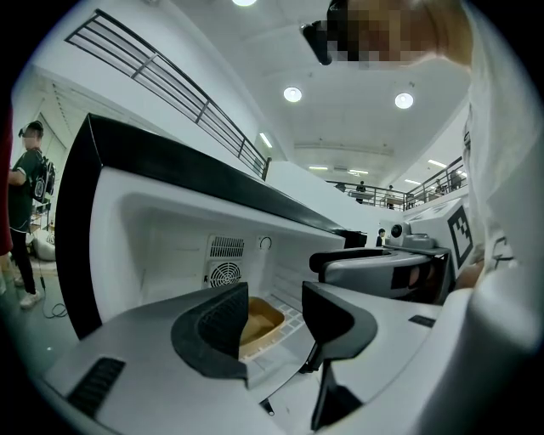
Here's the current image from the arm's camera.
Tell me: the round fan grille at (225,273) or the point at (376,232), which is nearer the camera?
The round fan grille at (225,273) is the nearer one.
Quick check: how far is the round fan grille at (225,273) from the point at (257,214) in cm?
~25.7 cm
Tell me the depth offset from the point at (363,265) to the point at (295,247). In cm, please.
Looks like 28.8 cm.
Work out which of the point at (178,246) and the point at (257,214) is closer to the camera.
The point at (257,214), it seems.
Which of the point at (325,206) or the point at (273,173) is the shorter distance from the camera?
The point at (325,206), it seems.
